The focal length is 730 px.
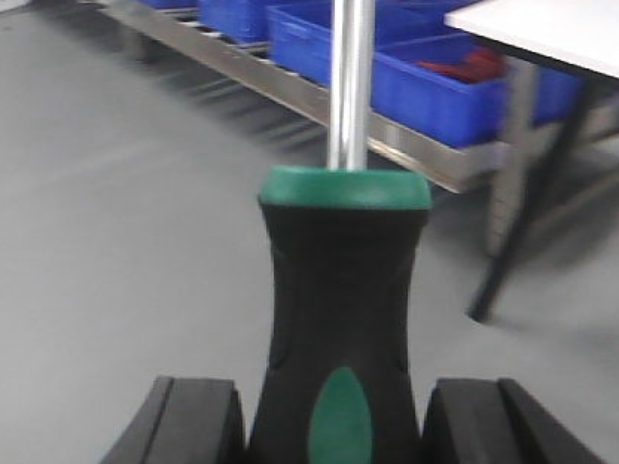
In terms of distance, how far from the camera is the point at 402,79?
5.837ft

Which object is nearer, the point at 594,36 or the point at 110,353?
the point at 594,36

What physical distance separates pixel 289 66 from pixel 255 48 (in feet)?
0.731

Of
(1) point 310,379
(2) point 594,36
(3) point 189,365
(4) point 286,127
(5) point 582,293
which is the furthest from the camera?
(4) point 286,127

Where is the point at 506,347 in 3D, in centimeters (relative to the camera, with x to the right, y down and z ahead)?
(45.0, 26.4, 166.9)

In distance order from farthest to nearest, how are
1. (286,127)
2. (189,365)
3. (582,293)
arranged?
1. (286,127)
2. (582,293)
3. (189,365)

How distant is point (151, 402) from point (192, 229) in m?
2.051

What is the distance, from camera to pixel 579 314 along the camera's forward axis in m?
1.749

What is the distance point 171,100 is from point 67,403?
156.8 cm

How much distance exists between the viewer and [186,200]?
2266mm

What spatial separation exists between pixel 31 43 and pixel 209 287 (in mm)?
2134

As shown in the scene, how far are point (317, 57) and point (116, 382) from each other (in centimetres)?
102.5

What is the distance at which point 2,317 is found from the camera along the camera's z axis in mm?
1838

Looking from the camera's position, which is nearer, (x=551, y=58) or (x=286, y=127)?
(x=551, y=58)

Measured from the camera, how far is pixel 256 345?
1710 millimetres

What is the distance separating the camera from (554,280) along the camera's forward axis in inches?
73.45

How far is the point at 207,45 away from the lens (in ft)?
7.956

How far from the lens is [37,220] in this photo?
220.1 cm

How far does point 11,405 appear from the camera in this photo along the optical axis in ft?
5.231

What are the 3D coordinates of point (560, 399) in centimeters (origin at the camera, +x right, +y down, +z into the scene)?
(52.6, 35.2, 153.2)

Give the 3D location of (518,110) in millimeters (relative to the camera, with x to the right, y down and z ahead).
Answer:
(476, -277, 1666)

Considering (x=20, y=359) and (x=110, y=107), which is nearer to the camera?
(x=20, y=359)

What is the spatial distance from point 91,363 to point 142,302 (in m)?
0.224
